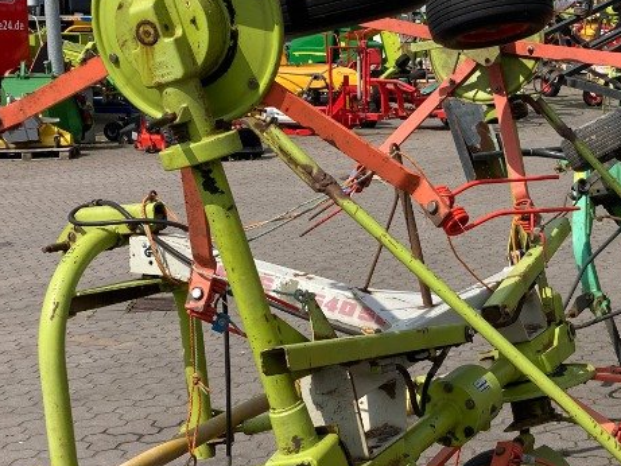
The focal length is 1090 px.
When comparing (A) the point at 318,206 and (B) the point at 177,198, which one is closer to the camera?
(A) the point at 318,206

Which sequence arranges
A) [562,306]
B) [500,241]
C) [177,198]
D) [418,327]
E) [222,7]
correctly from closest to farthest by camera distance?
[222,7]
[418,327]
[562,306]
[500,241]
[177,198]

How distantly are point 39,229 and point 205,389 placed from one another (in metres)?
8.60

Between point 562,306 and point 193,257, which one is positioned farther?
point 562,306

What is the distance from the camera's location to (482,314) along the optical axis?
3666 mm

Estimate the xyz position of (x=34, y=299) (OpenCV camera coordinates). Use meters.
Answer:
(-2.13, 0.52, 8.86)

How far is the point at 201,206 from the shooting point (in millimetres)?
3216

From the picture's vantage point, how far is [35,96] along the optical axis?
3105 mm

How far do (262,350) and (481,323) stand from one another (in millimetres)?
561

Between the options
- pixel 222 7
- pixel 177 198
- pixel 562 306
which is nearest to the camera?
pixel 222 7

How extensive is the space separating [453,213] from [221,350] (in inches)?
172

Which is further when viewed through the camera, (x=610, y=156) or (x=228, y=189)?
(x=610, y=156)

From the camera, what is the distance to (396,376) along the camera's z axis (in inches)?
128

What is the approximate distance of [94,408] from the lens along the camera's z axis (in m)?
6.22

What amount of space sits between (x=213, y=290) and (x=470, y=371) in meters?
0.90

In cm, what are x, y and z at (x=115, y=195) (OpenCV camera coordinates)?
(-245, -47, 1425)

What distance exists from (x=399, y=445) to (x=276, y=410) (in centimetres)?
44

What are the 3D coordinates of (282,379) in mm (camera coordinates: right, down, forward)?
(-69, 375, 2831)

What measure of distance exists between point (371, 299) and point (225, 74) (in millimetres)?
1402

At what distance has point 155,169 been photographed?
16.6m

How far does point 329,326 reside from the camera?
3137mm

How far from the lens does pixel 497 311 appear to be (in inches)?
143

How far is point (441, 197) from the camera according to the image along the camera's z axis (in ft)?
10.4
